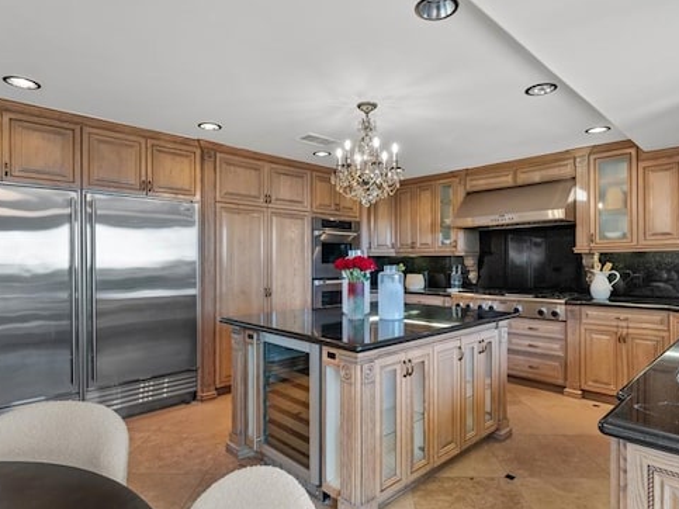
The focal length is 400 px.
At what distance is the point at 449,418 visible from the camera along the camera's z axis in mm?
2323

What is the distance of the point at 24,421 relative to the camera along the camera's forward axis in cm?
131

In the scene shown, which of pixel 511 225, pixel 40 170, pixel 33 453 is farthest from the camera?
pixel 511 225

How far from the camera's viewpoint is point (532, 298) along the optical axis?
3.85 meters

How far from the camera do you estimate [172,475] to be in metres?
2.38

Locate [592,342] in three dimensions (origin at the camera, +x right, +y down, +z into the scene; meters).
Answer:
(2.29, 0.80, 3.53)

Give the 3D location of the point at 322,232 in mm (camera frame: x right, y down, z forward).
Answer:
(-191, -250, 4676)

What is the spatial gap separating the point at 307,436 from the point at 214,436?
1.09 m

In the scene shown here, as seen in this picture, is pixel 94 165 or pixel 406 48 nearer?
pixel 406 48

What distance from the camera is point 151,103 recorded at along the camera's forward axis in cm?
286

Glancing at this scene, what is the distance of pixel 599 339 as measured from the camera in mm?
3499

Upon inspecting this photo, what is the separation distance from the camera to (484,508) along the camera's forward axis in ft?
6.59

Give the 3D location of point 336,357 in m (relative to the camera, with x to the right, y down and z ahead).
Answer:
(-0.01, 0.50, 1.94)

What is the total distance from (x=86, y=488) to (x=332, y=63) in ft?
6.96

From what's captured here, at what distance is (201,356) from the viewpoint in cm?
370

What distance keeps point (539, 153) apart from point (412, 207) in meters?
1.68

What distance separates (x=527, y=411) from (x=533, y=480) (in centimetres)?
114

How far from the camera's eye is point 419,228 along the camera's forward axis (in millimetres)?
5190

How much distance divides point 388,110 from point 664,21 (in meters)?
1.63

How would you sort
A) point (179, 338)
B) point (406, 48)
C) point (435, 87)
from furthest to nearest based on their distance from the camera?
point (179, 338)
point (435, 87)
point (406, 48)

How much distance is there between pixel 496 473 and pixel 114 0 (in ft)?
10.1

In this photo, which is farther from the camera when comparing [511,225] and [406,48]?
[511,225]

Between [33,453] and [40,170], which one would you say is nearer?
[33,453]
